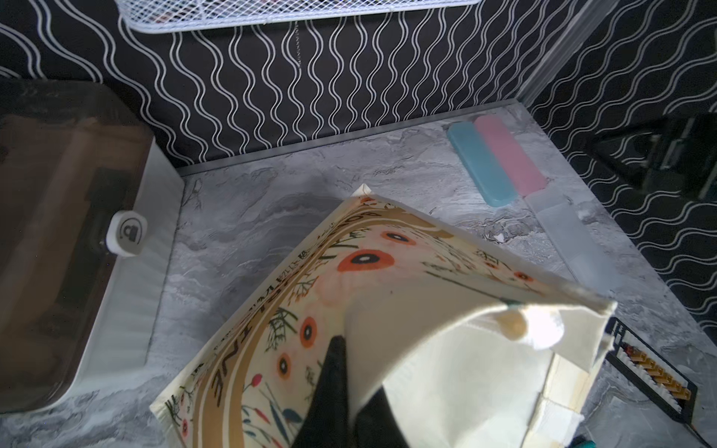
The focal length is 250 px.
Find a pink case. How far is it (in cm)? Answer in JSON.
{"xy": [528, 181], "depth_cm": 58.3}
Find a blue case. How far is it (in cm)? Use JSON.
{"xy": [486, 171], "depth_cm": 57.8}
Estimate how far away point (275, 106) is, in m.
0.49
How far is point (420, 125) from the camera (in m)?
0.63
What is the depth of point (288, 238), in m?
0.47
